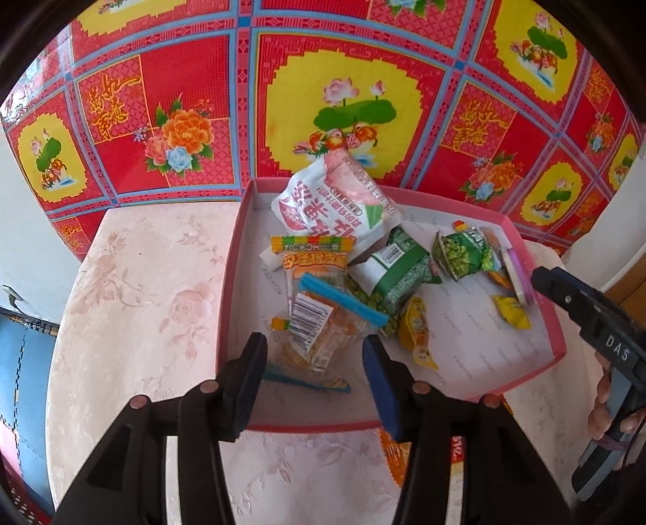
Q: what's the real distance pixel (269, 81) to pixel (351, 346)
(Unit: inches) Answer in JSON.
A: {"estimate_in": 7.1}
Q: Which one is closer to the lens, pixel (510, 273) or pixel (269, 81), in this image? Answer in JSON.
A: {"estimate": "pixel (269, 81)"}
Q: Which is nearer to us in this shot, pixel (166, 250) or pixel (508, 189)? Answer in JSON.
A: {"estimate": "pixel (166, 250)"}
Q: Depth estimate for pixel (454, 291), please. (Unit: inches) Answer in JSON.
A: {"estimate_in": 7.2}
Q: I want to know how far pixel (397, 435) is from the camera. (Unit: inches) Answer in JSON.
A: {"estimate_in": 2.5}
